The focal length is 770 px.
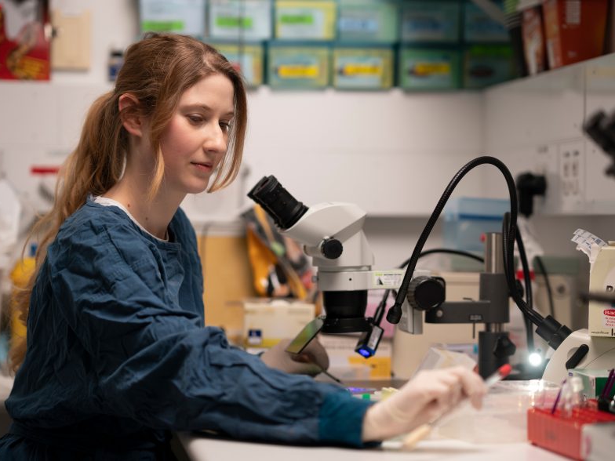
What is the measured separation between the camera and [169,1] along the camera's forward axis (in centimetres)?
314

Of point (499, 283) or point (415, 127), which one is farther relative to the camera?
point (415, 127)

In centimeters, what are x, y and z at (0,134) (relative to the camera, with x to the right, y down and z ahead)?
(-125, -39, 313)

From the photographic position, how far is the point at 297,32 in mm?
3203

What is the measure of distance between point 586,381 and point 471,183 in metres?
2.00

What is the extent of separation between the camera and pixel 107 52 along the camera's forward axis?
325cm

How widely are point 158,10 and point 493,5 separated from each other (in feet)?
4.51

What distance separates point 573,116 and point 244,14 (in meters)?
1.40

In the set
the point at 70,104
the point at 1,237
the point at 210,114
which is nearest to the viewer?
the point at 210,114

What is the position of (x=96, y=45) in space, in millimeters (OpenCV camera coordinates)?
(-891, -779, 3245)

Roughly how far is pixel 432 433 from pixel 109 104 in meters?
0.94

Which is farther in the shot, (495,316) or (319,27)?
(319,27)

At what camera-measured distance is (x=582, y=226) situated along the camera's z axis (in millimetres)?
2608

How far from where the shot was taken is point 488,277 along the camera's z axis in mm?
1713

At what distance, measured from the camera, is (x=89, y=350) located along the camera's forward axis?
51.6 inches

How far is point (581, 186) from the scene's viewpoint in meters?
2.47

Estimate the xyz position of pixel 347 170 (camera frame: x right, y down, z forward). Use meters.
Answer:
(0.17, -0.26, 3.28)

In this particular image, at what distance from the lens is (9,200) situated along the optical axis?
2747 millimetres

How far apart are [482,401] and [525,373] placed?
628mm

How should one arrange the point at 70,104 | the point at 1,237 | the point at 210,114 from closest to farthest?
the point at 210,114 → the point at 1,237 → the point at 70,104

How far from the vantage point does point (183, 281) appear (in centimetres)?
174

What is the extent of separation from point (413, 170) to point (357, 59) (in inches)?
20.9

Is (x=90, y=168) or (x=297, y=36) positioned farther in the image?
(x=297, y=36)
